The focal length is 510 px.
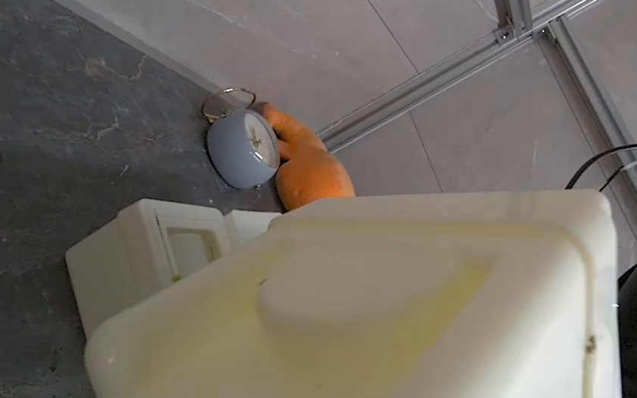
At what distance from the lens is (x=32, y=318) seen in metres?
0.34

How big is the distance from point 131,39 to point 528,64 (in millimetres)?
632

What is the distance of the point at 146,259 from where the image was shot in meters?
0.34

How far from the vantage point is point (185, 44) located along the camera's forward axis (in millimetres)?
647

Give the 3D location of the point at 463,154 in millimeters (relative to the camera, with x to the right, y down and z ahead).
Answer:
(263, -74, 882)

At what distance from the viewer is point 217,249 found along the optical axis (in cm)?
40.6

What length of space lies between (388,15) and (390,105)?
21.9 cm

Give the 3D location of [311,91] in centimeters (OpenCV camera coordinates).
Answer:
(-0.5, -16.4, 84.1)

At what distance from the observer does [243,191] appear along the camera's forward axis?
0.65 meters

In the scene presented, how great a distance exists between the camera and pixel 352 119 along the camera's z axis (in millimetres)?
955

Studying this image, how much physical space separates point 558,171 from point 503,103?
5.90 inches

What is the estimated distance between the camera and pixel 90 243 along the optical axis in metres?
0.37

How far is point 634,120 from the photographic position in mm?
752

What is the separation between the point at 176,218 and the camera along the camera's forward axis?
1.243 ft

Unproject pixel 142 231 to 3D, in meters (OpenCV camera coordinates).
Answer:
(-0.111, 0.020, 0.348)

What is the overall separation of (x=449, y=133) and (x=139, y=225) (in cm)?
66.9
